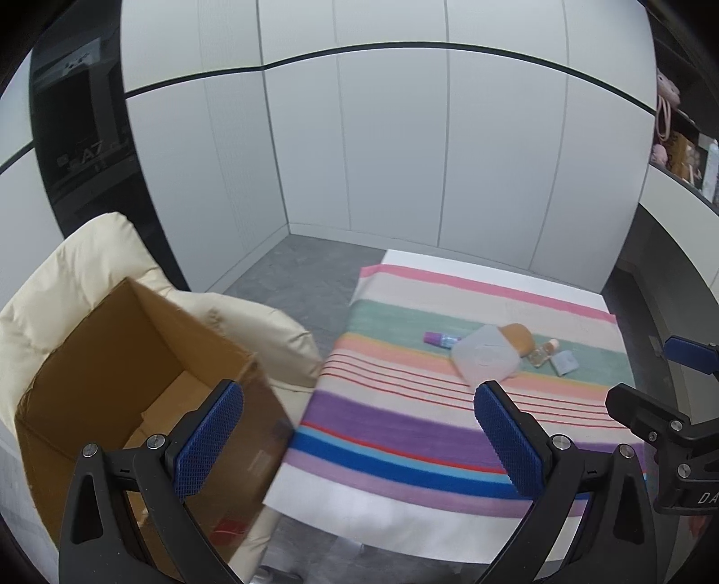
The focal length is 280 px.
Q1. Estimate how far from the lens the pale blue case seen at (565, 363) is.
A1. 34.4cm

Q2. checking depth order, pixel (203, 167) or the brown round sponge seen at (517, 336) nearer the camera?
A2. The brown round sponge seen at (517, 336)

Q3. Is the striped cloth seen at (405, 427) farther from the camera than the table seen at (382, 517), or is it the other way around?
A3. The striped cloth

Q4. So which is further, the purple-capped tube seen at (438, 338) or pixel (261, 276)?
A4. Pixel (261, 276)

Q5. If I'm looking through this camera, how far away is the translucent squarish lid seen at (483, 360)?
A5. 34.5cm

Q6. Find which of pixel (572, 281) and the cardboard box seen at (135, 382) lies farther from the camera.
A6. Pixel (572, 281)

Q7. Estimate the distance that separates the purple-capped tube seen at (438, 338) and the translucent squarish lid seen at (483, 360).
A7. 7.9cm

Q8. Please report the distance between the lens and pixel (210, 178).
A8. 98.9cm

